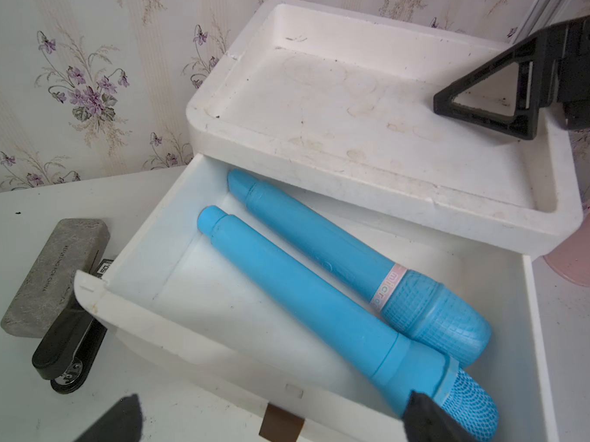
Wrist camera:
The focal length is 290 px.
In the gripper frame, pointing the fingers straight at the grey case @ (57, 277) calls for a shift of 10.8 inches left and 4.5 inches down.
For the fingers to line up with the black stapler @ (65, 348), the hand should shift 8.5 inches left.
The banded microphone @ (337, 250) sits 8.6 inches from the camera.
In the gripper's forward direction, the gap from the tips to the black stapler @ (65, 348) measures 6.4 inches.
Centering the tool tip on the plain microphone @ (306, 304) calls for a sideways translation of 0.8 inches right.
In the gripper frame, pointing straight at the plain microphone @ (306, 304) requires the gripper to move down.
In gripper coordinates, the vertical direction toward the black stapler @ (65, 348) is down.
